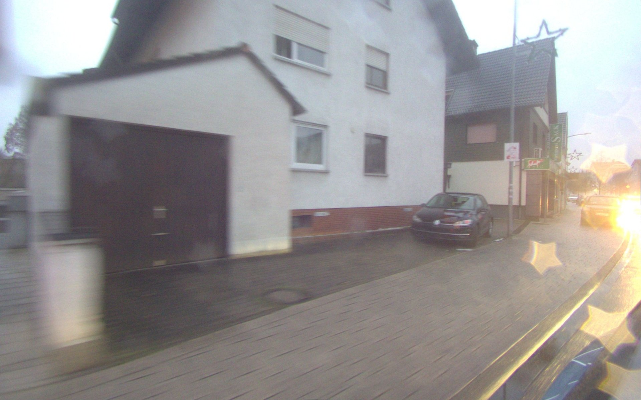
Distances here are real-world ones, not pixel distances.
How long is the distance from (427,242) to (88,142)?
810cm

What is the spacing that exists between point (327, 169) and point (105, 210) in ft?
19.4

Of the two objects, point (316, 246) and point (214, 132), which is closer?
point (214, 132)

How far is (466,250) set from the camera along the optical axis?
823 cm

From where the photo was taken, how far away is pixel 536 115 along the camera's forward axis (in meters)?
19.7

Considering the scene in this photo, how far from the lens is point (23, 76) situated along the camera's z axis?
3830 mm

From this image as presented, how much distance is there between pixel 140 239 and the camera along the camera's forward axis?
17.7ft

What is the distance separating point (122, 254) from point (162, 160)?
158 cm

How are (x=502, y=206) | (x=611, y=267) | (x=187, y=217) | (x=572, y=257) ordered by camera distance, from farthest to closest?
(x=502, y=206), (x=572, y=257), (x=611, y=267), (x=187, y=217)

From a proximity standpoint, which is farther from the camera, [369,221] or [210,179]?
[369,221]

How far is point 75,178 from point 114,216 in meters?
0.73

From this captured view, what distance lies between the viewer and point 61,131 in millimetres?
4599

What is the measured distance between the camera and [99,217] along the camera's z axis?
5026 millimetres

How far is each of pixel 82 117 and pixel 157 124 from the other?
1.00 metres

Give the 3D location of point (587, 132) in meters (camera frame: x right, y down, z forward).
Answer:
(31.04, -7.09, 37.98)

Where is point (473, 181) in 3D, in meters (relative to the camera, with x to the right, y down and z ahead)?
(9.89, -0.90, 20.84)

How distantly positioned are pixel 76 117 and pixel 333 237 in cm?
648

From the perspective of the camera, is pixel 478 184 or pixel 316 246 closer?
pixel 316 246

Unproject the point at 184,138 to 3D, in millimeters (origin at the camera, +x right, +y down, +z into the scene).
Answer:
(-2303, -964, 5794)

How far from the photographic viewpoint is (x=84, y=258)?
16.1 feet

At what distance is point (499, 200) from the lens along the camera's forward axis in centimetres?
1988

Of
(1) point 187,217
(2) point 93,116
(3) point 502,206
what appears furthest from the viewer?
(3) point 502,206

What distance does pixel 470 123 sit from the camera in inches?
829
